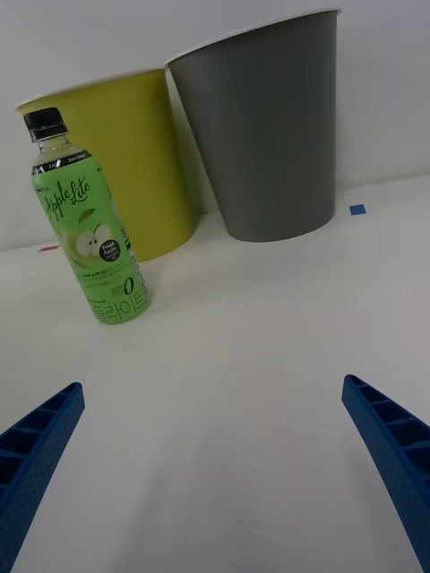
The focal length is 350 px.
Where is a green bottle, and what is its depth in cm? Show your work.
Pixel: (90, 237)
Edges: (35, 109), (132, 319)
Apparent size = sqrt((132 - 35)^2 + (319 - 109)^2) = 231 px
Real size ≈ 20.6 cm
Depth = focal length * real size / apparent size = 350 * 20.6 / 231 = 31.2 cm
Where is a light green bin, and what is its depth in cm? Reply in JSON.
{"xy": [134, 157], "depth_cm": 44.1}
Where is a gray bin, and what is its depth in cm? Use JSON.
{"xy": [270, 126], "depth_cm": 38.5}
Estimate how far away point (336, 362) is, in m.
0.250
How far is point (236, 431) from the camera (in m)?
0.219
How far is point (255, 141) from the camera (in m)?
0.395
